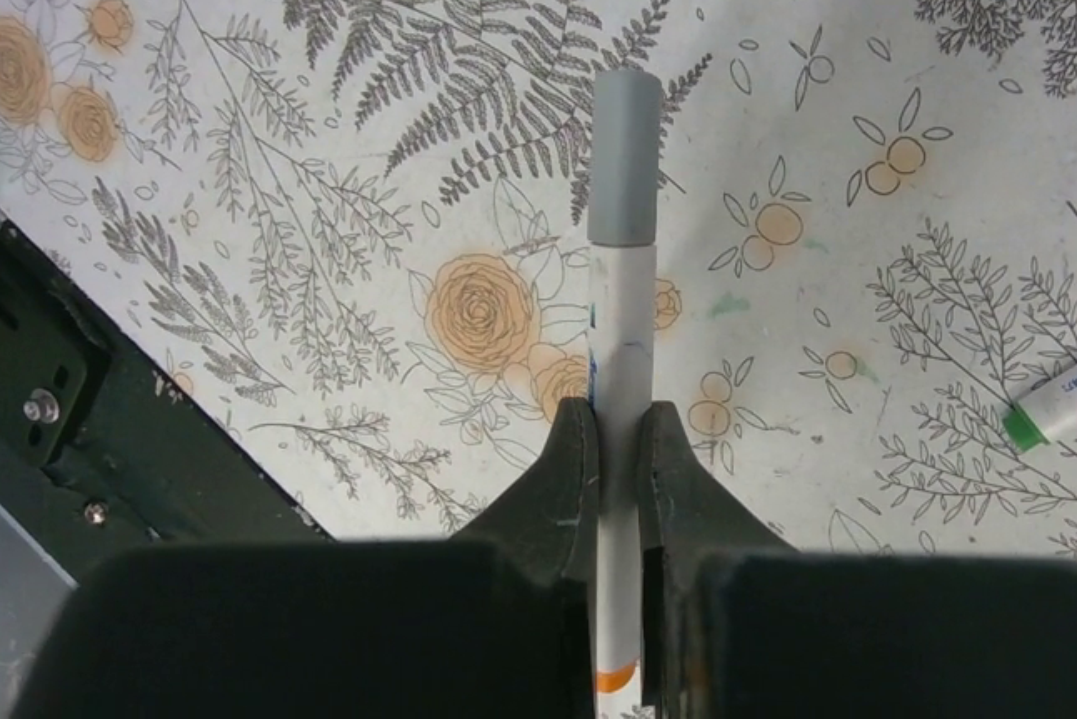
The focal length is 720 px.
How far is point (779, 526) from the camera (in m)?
0.217
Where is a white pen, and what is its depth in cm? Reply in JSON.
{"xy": [629, 89], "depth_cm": 12.3}
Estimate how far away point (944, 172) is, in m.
0.184
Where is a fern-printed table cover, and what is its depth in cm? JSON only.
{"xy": [260, 105], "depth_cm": 24.3}
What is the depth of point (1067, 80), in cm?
17.2
